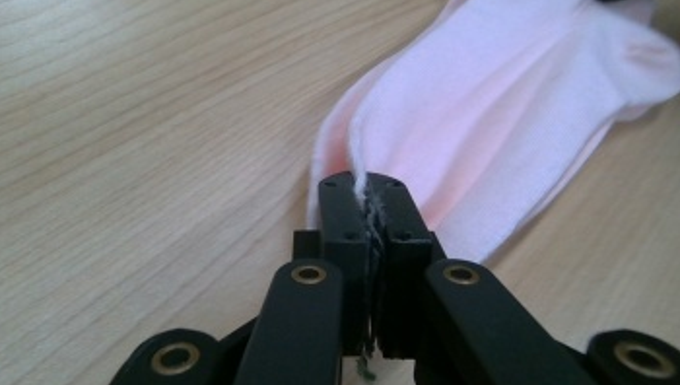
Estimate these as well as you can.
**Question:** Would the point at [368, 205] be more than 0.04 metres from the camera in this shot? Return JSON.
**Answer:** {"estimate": true}

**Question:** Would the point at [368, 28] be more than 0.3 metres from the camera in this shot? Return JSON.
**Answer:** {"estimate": false}

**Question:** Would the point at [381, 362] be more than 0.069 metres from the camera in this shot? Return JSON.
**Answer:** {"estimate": true}

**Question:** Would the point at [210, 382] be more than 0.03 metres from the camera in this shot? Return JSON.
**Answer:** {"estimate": true}

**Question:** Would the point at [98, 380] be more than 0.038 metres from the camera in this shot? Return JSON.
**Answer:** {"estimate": true}

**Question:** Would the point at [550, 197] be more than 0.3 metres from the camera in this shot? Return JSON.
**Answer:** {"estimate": false}

